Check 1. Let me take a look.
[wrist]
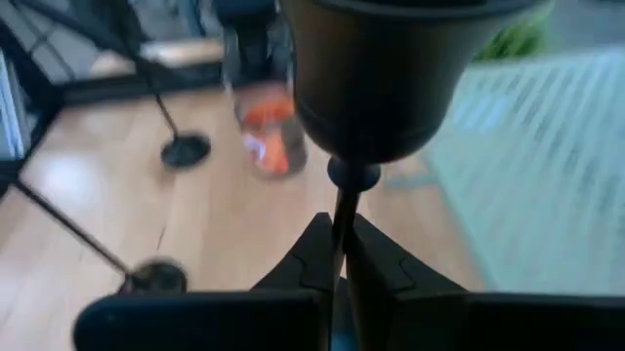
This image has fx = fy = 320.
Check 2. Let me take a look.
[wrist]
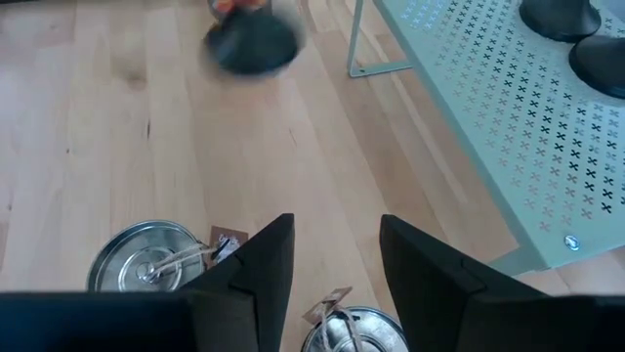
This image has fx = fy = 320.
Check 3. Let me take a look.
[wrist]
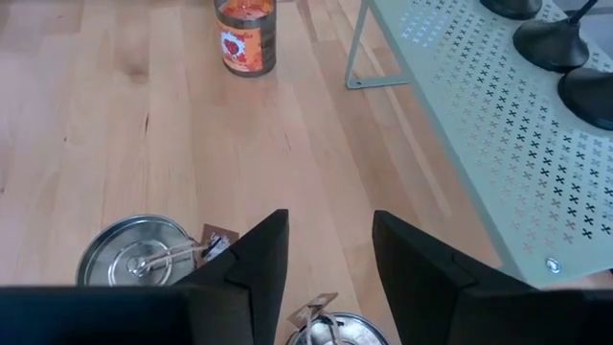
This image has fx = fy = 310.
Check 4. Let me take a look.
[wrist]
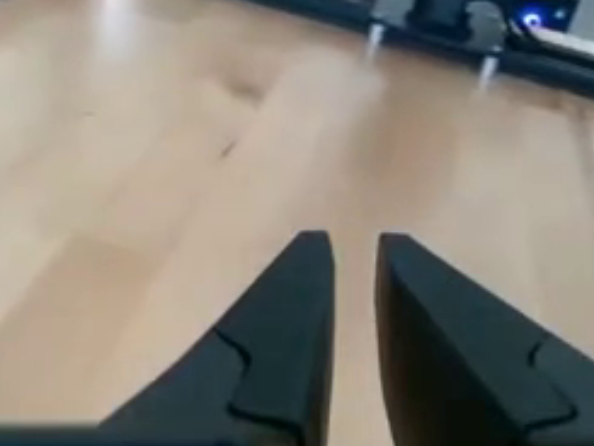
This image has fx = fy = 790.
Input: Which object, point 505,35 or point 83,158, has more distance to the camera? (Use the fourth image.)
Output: point 505,35
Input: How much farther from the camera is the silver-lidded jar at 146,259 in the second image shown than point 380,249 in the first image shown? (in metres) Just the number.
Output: 0.145
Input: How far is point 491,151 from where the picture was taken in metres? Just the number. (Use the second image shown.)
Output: 0.222
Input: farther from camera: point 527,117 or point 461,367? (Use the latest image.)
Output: point 527,117
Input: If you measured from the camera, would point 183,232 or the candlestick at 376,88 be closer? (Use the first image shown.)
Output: candlestick at 376,88
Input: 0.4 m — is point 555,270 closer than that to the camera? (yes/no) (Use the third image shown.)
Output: yes
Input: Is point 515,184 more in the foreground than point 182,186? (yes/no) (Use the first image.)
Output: yes
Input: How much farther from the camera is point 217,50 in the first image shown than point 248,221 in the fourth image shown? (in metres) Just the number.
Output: 0.188
